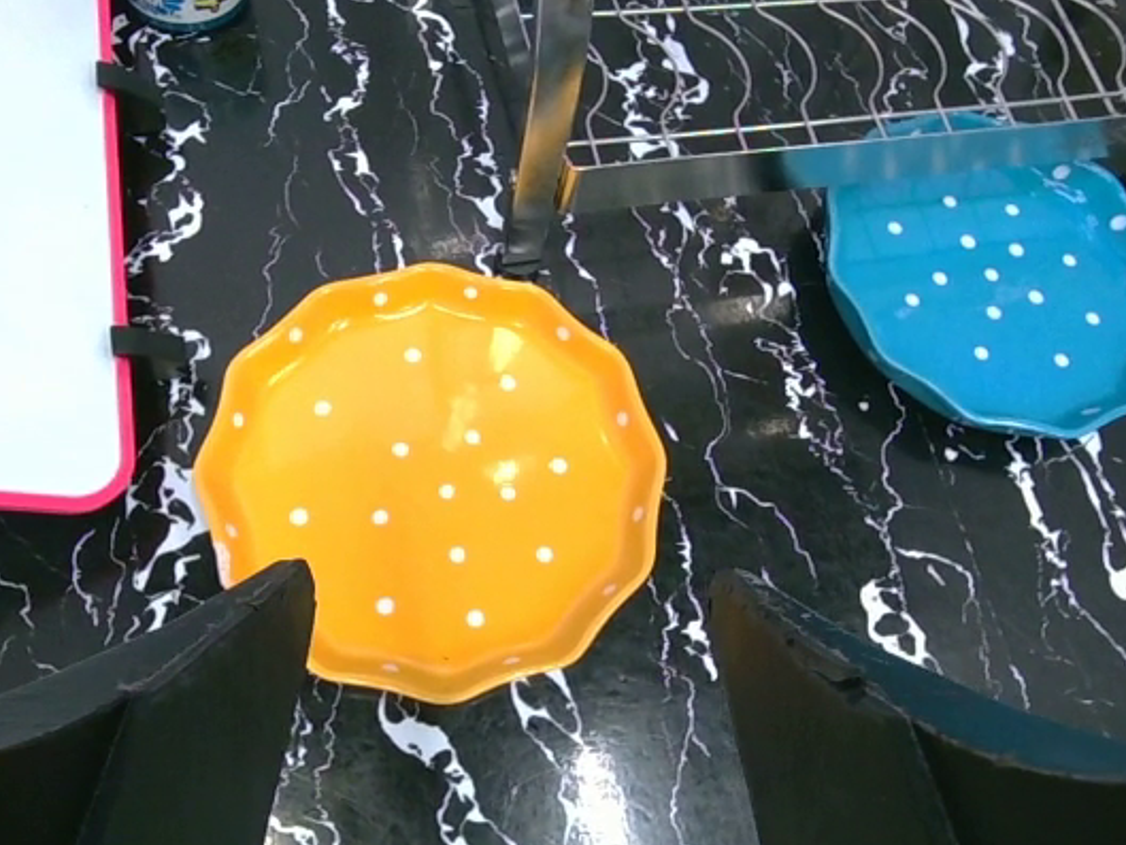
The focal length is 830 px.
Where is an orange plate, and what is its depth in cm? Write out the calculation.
Pixel: (431, 435)
Edges: (212, 433), (654, 530)
Size in the image = √((654 - 212)² + (530 - 433)²) = 453 px
Actual size ≈ 18.9 cm
Distance = focal length × actual size / size in the image = 830 × 18.9 / 453 = 34.6 cm
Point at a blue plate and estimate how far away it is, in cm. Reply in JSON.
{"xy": [1014, 294], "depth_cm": 43.6}
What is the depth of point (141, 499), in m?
0.353
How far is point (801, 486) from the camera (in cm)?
39.3
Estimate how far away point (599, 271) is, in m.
0.421
